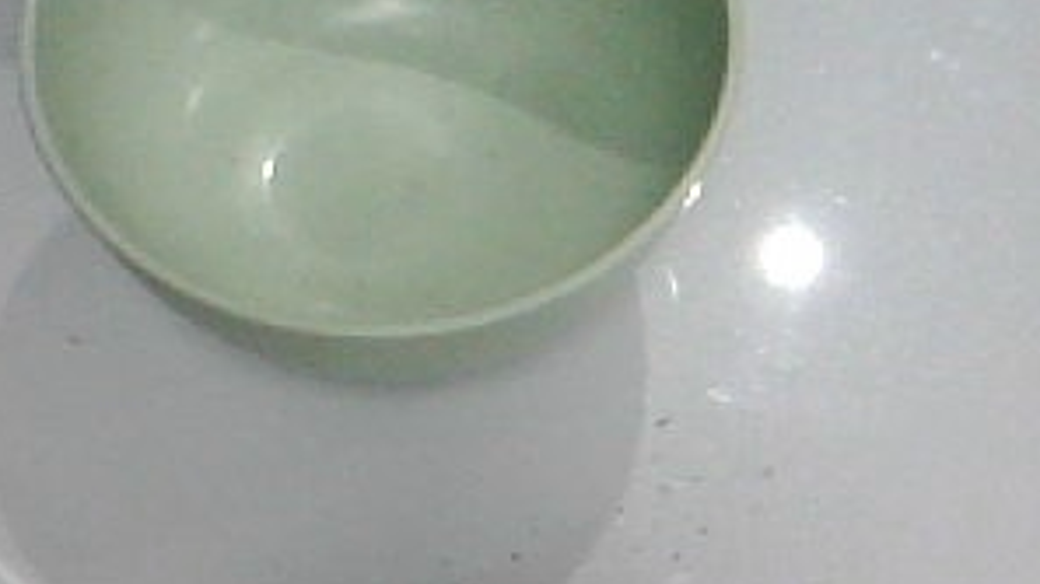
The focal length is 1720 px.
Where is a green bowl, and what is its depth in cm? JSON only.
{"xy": [379, 33], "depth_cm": 37.2}
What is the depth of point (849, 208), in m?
0.38
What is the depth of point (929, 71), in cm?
39.1
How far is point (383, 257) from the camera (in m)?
0.36
